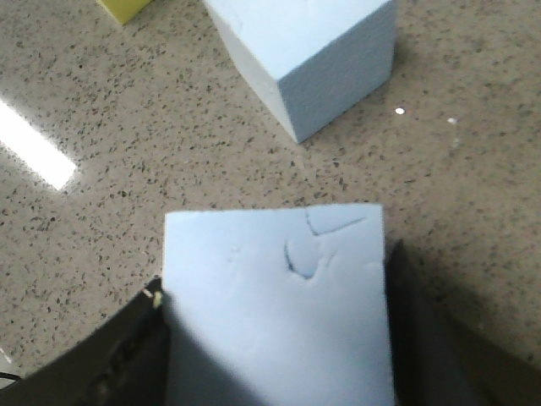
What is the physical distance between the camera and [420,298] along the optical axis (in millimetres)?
96

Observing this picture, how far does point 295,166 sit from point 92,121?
0.12 meters

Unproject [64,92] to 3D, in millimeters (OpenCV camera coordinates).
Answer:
(-121, -60, 251)

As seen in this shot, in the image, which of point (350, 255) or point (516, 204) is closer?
point (350, 255)

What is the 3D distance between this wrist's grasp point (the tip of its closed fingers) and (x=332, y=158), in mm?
106

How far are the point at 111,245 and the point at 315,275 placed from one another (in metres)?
0.14

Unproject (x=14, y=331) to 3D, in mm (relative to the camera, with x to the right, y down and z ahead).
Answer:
(-126, 69, 209)

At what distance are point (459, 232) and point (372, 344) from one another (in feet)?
0.34

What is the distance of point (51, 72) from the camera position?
258mm

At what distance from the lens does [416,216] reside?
0.19 m

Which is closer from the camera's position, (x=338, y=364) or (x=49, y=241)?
(x=338, y=364)

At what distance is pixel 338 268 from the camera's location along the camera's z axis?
0.11 m

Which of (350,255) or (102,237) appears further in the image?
(102,237)

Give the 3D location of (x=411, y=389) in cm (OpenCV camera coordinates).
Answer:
(3.2, 4.4, 9.4)

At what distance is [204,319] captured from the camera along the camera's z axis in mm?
106

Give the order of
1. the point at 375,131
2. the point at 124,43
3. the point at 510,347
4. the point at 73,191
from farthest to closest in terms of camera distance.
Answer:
the point at 124,43 → the point at 73,191 → the point at 375,131 → the point at 510,347

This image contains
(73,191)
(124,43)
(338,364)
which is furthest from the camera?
(124,43)

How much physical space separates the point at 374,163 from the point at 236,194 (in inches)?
2.74

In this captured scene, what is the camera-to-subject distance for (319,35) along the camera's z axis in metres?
0.16

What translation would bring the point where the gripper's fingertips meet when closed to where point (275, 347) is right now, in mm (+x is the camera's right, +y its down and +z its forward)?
(-1, 6, -14)

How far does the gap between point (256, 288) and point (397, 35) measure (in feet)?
0.56

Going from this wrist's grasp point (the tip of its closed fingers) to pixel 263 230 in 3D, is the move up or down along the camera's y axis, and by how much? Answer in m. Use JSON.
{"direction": "up", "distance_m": 0.022}

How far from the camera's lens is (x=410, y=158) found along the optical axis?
0.20 metres

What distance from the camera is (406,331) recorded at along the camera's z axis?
0.10 meters

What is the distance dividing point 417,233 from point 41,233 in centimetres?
19.1

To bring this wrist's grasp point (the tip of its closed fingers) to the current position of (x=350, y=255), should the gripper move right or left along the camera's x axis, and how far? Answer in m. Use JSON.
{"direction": "right", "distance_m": 0.018}

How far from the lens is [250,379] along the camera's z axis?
0.336 feet
